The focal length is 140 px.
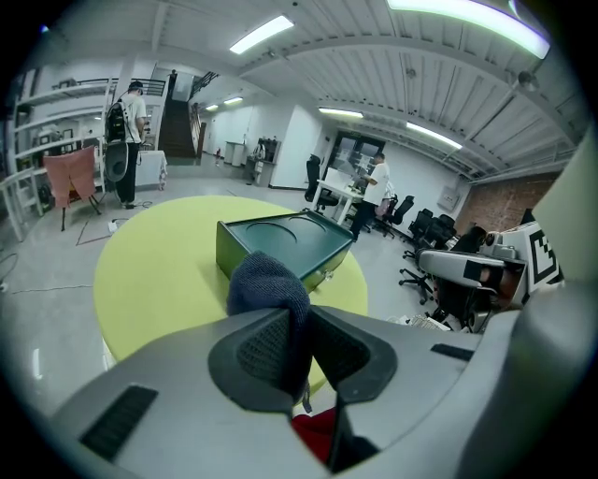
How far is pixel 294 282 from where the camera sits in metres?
0.10

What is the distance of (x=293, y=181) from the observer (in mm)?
4430

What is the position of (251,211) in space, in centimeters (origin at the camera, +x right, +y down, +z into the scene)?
(-15.9, -9.0, 48.6)

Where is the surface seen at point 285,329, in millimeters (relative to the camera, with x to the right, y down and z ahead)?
(-8, 62, 85)

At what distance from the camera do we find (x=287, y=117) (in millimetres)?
3078

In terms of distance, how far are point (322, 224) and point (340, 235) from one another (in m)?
0.05

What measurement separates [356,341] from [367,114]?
5062mm

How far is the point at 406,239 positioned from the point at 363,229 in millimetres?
1976

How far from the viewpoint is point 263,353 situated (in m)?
0.08

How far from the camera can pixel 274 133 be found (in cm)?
339.7

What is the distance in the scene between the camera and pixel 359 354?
0.07 metres

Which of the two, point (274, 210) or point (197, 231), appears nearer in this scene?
point (197, 231)

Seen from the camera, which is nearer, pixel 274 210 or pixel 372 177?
pixel 274 210

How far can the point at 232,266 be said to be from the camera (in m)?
0.20

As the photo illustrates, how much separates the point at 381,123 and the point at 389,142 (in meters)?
1.04

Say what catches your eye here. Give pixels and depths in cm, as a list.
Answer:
- box (281,244): 21.7 cm
- cloth (269,285): 9.8 cm

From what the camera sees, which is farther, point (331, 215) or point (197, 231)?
point (331, 215)

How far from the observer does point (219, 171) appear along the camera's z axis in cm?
359.0
